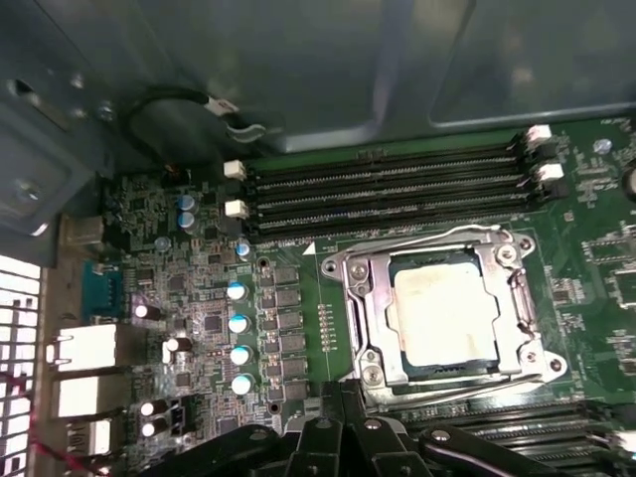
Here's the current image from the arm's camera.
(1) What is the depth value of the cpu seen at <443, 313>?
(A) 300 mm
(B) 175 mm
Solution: B
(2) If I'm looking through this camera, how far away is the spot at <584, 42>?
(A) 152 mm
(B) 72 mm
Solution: A
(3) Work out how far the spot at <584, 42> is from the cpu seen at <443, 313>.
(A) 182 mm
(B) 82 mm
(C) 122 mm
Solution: C
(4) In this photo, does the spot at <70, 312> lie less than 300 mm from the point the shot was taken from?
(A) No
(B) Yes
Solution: B
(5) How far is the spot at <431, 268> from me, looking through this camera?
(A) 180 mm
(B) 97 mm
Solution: A
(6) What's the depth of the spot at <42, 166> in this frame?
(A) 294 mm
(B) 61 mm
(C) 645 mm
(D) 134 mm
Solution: D
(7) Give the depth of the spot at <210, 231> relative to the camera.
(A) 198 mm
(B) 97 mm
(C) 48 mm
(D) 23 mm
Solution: A
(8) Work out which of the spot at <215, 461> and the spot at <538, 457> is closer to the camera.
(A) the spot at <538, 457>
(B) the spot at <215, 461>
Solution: B
